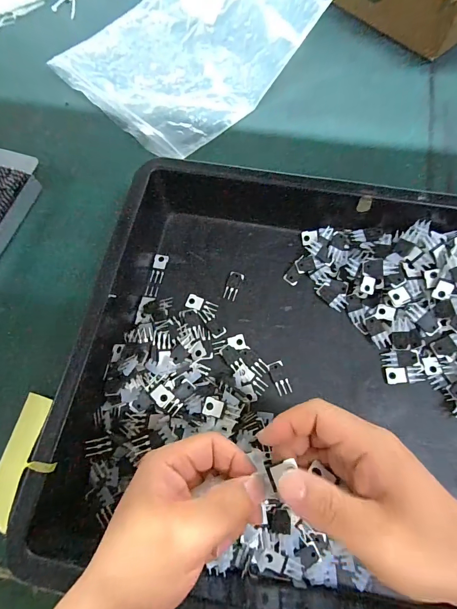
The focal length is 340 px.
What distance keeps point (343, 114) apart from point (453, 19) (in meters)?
0.180

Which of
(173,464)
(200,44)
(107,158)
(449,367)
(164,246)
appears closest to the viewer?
(173,464)

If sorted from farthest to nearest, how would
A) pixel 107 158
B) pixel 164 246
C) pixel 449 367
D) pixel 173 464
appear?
pixel 107 158 > pixel 164 246 > pixel 449 367 > pixel 173 464

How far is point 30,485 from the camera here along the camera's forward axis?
254mm

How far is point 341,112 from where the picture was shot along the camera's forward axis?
47.0cm

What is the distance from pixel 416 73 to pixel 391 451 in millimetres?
545

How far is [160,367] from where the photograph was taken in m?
0.324

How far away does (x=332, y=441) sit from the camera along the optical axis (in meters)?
0.206

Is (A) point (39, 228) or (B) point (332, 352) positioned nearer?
(B) point (332, 352)

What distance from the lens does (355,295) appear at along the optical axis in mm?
362

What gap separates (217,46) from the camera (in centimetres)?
51.6

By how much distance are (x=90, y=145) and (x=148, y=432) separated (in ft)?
1.303

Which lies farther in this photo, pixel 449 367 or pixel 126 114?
pixel 126 114

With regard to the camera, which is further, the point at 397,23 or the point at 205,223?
the point at 397,23

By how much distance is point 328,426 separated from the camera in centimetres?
20.7

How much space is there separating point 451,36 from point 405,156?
0.664 ft

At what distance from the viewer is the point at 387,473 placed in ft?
0.600

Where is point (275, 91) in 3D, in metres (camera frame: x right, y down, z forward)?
(0.066, -0.303, 0.483)

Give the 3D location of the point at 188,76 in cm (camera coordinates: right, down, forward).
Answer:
(-6.1, -34.4, 51.4)

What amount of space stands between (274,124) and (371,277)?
0.267 meters

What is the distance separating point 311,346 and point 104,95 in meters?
0.468

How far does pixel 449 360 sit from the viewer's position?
1.077 ft

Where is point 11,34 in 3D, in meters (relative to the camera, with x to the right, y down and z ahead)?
(-0.372, -0.462, 0.582)
